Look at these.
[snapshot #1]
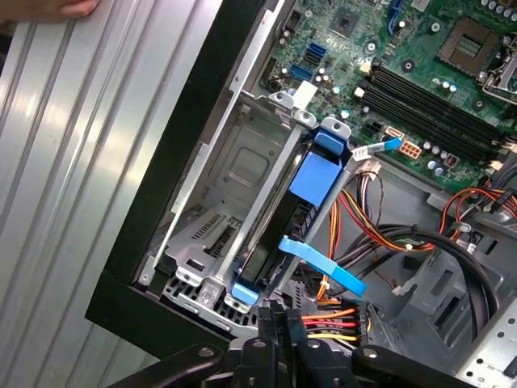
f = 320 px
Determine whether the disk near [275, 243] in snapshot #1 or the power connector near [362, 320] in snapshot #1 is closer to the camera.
the power connector
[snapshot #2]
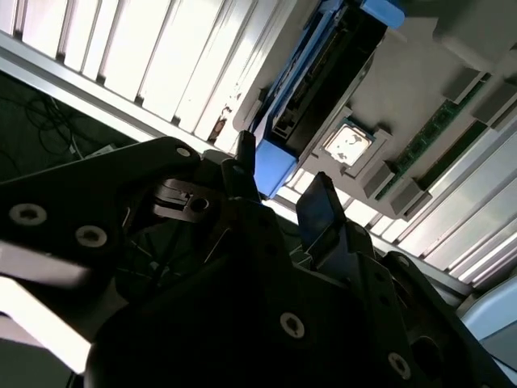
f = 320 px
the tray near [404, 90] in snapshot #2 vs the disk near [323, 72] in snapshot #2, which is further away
the tray
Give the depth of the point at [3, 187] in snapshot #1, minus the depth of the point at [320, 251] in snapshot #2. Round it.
10 inches
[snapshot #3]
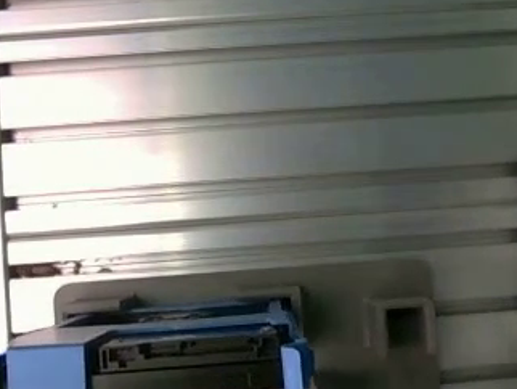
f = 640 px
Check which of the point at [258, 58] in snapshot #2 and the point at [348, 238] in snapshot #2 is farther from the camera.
the point at [258, 58] in snapshot #2
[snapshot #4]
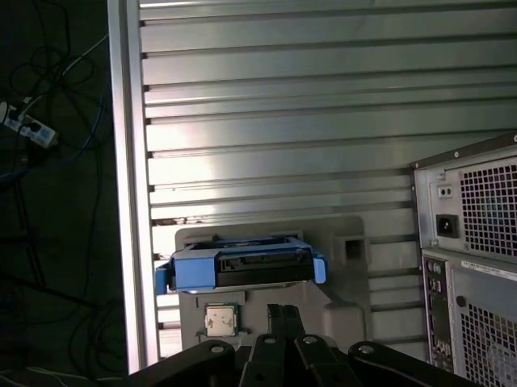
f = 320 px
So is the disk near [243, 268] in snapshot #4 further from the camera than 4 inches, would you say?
yes
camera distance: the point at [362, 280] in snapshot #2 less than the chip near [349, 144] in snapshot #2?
yes
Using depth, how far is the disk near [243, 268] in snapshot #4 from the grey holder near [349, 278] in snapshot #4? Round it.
~8 inches
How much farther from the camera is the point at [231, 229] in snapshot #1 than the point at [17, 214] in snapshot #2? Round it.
10 inches
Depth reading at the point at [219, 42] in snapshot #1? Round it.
~6 inches
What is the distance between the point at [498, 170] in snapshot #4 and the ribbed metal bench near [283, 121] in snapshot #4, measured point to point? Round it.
~9 inches
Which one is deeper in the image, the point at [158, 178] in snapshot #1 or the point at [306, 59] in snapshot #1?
the point at [306, 59] in snapshot #1
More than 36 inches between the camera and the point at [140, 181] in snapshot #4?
no
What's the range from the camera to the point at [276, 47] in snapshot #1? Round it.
~12 inches
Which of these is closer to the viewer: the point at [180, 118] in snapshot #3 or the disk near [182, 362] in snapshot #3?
the disk near [182, 362] in snapshot #3
